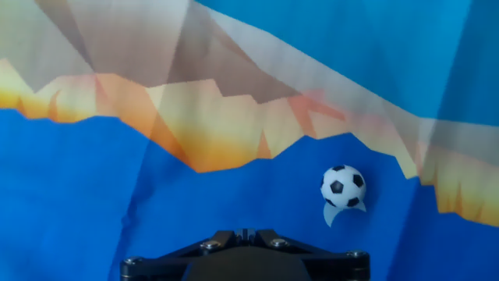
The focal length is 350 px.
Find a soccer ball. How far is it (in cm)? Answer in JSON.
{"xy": [344, 183], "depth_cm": 27.6}
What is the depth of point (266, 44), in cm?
30.3
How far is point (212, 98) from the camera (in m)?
0.306
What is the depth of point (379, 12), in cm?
30.0
